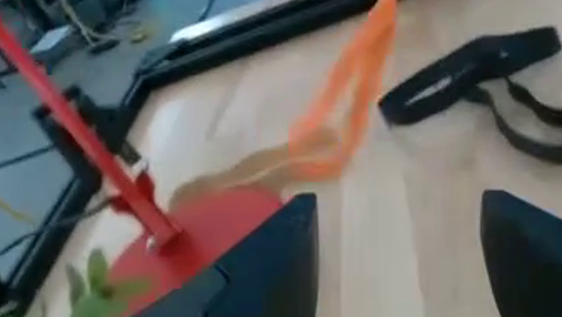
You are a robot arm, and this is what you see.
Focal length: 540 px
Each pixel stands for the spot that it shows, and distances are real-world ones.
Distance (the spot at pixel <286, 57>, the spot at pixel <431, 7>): 16 cm
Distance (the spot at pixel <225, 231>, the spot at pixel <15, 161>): 317 cm
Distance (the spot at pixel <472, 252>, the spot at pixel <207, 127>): 32 cm
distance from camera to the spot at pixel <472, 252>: 29 cm
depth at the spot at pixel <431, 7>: 52 cm
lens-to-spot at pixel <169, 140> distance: 55 cm
